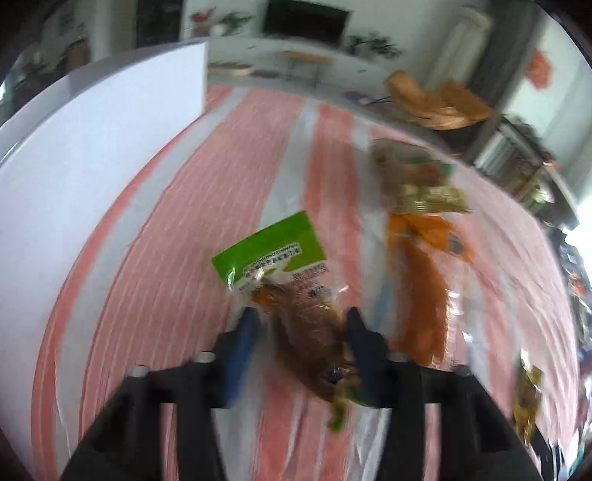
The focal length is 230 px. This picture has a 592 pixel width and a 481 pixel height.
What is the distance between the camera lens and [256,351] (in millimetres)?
112

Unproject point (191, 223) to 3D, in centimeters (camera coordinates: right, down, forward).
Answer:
(-7.3, -1.3, 15.0)

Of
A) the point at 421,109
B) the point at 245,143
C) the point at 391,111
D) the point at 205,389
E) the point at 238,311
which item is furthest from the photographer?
the point at 391,111

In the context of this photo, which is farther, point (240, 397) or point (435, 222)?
point (435, 222)

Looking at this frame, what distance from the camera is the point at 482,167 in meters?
1.56

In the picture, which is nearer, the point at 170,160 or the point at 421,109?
the point at 170,160

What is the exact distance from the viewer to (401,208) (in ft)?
0.54

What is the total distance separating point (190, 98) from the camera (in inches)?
8.06

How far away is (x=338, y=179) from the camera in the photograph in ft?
0.68

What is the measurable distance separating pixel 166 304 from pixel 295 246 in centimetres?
8.2

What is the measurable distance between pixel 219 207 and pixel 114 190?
9.8 cm

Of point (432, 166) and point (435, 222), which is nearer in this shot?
point (432, 166)

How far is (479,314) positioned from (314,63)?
2521 millimetres

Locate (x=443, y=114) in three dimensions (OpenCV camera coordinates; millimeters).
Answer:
(971, -856, 1136)

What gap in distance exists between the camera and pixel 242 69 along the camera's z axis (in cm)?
176.4

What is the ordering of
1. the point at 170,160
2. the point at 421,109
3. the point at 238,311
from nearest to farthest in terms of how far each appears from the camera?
the point at 238,311 → the point at 170,160 → the point at 421,109

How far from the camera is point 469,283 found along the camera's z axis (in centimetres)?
17.2

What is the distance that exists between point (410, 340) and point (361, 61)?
254.7cm

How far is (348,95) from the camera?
6.212 feet

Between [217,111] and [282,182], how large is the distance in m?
0.16

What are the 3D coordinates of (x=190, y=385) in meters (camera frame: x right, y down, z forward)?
(-0.035, 0.046, 0.058)

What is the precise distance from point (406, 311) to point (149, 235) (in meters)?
0.18

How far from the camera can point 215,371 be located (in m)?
0.07
